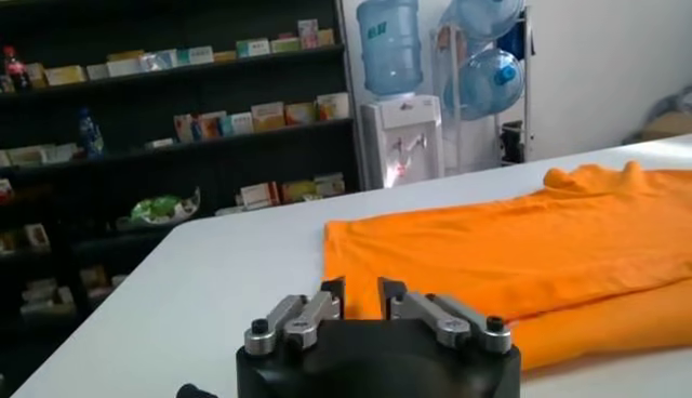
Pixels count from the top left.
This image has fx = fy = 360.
### Using depth, how far is the spot at pixel x=385, y=236 from the shirt at x=519, y=243 in m?
0.15 m

### What is the distance between the camera and the shirt at x=519, y=243 in m?
0.38 m

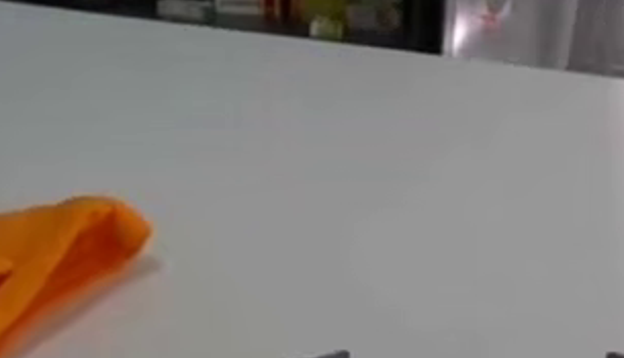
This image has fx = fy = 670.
### Using depth, how far is the spot at pixel x=103, y=70 from the spot at pixel x=82, y=342 in m?
0.34 m

### What is the distance between the camera and the spot at pixel x=528, y=37 in m?
1.54 m

